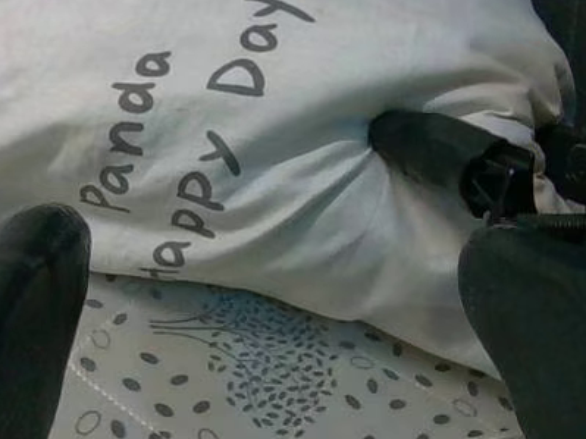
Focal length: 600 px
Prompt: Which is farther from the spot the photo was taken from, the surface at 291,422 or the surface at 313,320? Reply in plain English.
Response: The surface at 313,320.

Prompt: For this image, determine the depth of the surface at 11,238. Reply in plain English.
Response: The surface at 11,238 sits about 7.9 centimeters away.

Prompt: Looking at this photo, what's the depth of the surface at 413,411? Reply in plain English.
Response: About 27.8 centimeters.

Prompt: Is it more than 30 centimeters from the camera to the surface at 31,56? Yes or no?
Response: No

